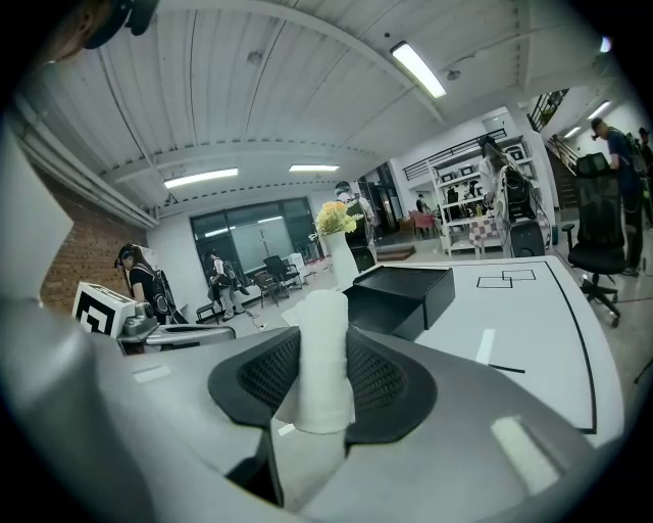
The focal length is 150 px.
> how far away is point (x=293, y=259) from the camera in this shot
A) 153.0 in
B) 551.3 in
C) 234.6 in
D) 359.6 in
A
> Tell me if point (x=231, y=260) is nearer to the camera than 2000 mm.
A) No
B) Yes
A
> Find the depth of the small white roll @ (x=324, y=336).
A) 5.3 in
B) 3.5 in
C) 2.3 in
B
